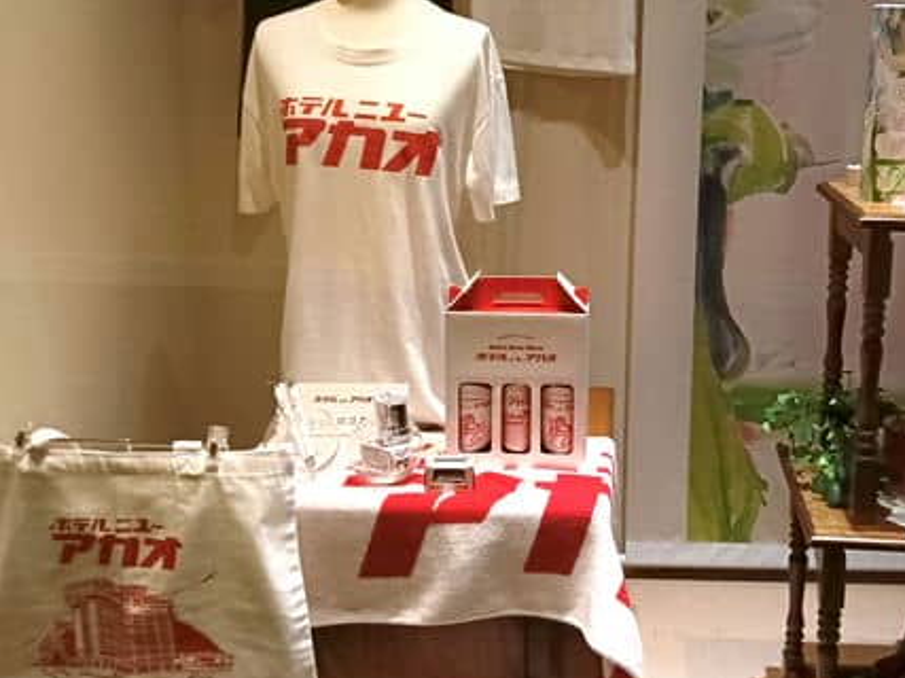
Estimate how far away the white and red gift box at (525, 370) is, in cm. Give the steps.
Opposite edges: (518, 275), (518, 465)
Real size ≈ 27.8 cm
Size in pixels = 465 − 275 = 190 px
Focal length ≈ 1060 px
Depth = focal length × real size / size in pixels = 1060 × 27.8 / 190 = 155.1 cm
